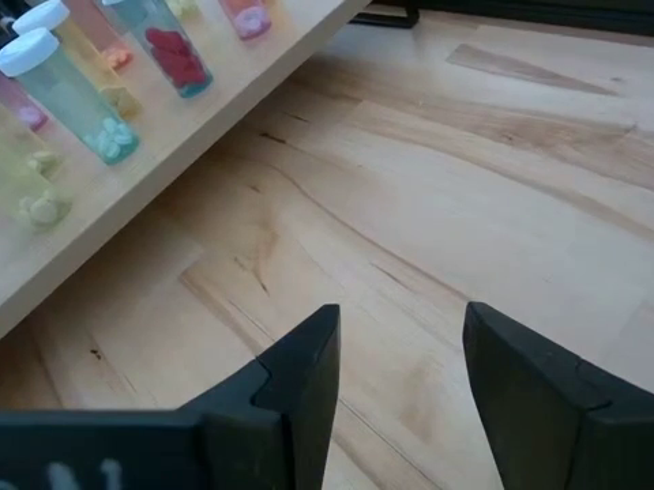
Q1. Find the depth of the surface at (104, 207).
1. 10.3cm 2. 22.2cm 3. 15.2cm
A1. 2. 22.2cm

Q2. Tell me the distance from the viewpoint to the surface at (132, 372).
1. 43.4cm 2. 21.2cm
A2. 2. 21.2cm

Q3. How far back from the surface at (438, 391) is the surface at (157, 120) along the optical axis?
1. 3.5cm 2. 6.0cm 3. 10.3cm
A3. 3. 10.3cm

